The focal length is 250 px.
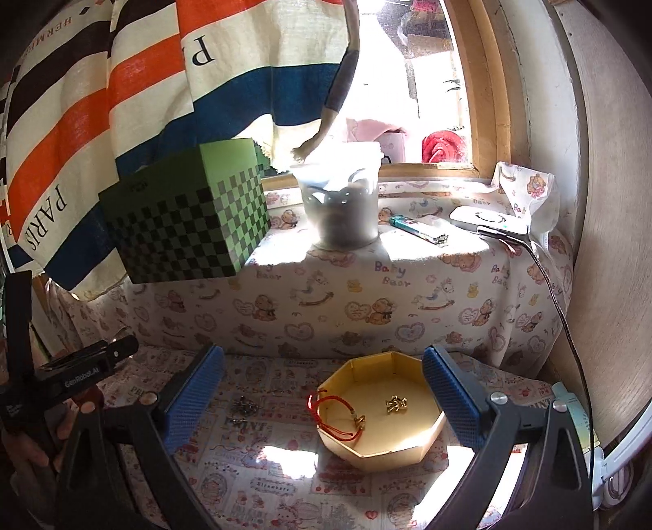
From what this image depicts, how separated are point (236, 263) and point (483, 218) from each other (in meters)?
0.28

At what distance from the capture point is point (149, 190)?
0.19m

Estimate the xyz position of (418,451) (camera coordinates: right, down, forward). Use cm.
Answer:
(7.5, 14.1, 15.3)

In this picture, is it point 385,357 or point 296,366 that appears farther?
point 296,366

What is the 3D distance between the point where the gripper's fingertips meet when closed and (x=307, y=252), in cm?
13.8

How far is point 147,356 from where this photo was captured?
33.2 cm

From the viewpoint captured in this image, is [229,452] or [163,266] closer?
[229,452]

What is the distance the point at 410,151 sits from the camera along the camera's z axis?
382mm

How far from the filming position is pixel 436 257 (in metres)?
0.23

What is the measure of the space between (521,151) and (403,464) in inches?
16.43

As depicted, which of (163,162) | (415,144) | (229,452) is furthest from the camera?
(415,144)

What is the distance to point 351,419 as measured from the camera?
0.733 ft

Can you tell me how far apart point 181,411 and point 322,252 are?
202 mm

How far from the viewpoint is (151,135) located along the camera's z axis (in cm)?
24.9

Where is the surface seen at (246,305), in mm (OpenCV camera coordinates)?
(-91, 35, 279)

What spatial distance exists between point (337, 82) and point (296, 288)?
20.6cm

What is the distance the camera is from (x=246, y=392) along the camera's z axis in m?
0.27

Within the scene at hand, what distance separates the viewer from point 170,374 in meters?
0.29

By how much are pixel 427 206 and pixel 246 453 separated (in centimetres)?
36.5

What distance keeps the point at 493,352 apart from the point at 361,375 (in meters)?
0.18

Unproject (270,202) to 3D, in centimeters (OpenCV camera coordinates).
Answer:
(-7.5, -10.2, 33.2)

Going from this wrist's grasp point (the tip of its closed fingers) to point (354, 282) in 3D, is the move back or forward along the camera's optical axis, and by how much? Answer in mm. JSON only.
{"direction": "forward", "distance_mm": 121}

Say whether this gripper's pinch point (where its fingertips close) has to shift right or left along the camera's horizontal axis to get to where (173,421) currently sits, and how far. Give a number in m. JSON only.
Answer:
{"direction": "left", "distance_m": 0.048}

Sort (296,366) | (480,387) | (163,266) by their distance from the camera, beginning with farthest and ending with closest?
(296,366)
(163,266)
(480,387)

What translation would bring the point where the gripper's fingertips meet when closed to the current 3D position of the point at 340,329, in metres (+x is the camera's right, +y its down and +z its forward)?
(0.017, 0.026, 0.155)

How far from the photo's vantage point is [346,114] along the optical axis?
336mm
